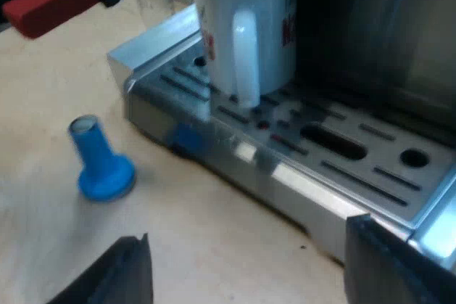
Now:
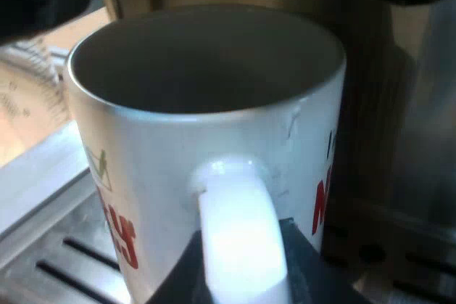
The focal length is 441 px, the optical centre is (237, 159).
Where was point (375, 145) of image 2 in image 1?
[323, 28]
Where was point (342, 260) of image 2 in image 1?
[300, 84]
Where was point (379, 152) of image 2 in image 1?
[325, 32]
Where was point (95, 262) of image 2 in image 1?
[185, 77]
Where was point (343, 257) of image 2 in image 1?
[301, 83]
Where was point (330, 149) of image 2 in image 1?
[286, 19]
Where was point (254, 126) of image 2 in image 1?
[248, 2]
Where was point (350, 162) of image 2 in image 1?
[313, 38]
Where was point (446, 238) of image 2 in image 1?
[354, 78]
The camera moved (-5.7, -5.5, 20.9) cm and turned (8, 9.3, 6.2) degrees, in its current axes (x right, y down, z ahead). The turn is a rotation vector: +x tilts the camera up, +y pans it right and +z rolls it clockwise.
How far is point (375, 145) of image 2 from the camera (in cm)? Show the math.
Match in image 1: (323, 28)
Lens distortion: small
Corrected for the turn = (323, 28) rotated by (-8, -9.3, -6.2) degrees = (238, 90)
Parallax in x = 238 - 375 = -137 px
Pixels from centre = 238 - 237 = 1 px
Depth = (focal length * move right - pixels from centre * move ahead) / parallax = (441 * (-5.7) - 1 * 20.9) / (-137) = (-2513.7 - 20.9) / (-137) = -2534.6 / (-137) = 18.5 cm
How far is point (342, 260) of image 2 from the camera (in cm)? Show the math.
Match in image 1: (300, 84)
Lens distortion: small
Corrected for the turn = (300, 84) rotated by (-8, -9.3, -6.2) degrees = (223, 144)
Parallax in x = 223 - 342 = -119 px
Pixels from centre = 223 - 237 = -14 px
Depth = (focal length * move right - pixels from centre * move ahead) / parallax = (441 * (-5.7) - (-14) * 20.9) / (-119) = (-2513.7 - (-292.6)) / (-119) = -2221.1 / (-119) = 18.7 cm
